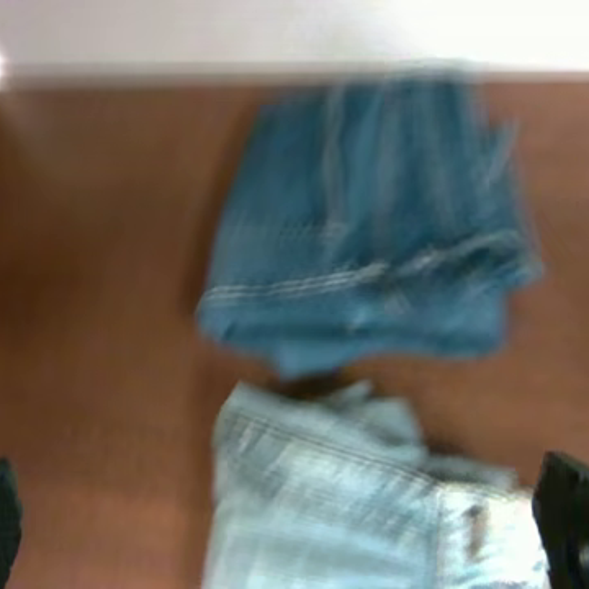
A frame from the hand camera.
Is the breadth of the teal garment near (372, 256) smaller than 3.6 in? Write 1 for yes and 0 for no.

0

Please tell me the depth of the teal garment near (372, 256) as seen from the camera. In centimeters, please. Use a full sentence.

From where the picture was taken, the teal garment near (372, 256) is about 37.0 cm away.

